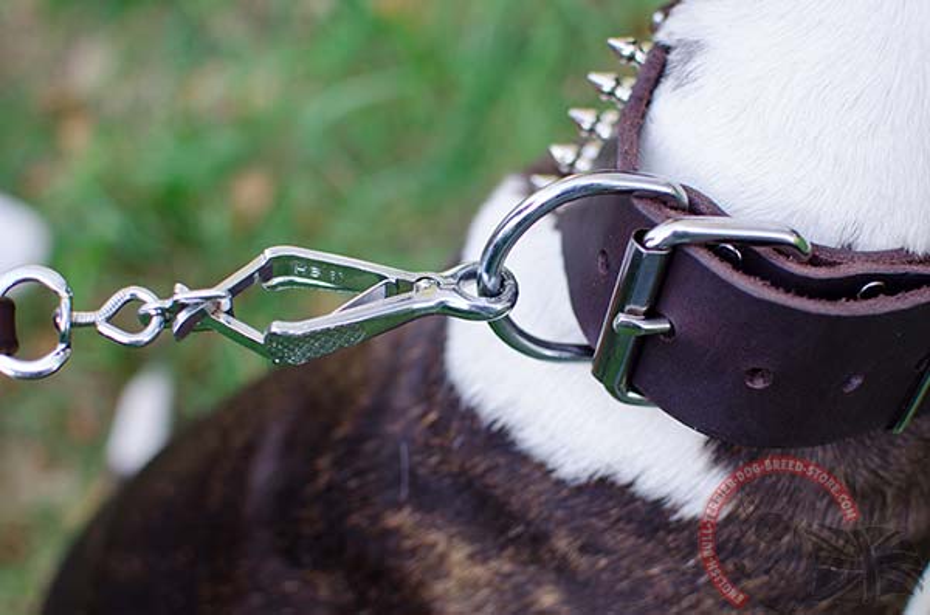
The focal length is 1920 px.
Taking its longest dimension, the metal clip lever measures about 8.9 centimetres.
Taking its longest dimension, the buckle frame measures about 5.4 centimetres.
The depth of the buckle frame is 49.7 centimetres.
The distance from the camera to the metal clip lever is 49.6 centimetres.
The physical width of the round metal ring at (533, 216) comes out to 5.0 centimetres.
